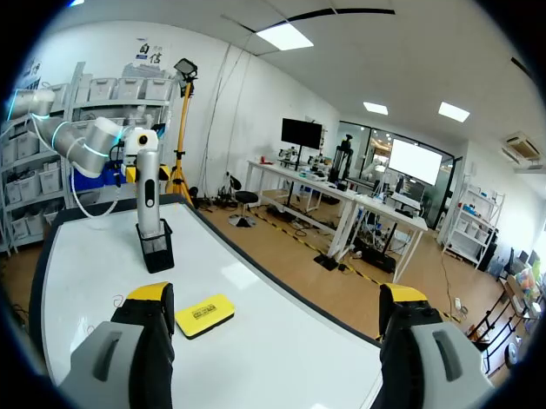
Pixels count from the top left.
* **farther target (the point at <385, 328>, the point at <354, 138>):** the point at <354, 138>
* **the point at <371, 301> depth from viewpoint:** 1.3m
* **d(the point at <134, 231>, the point at <420, 138>):** 6.1m
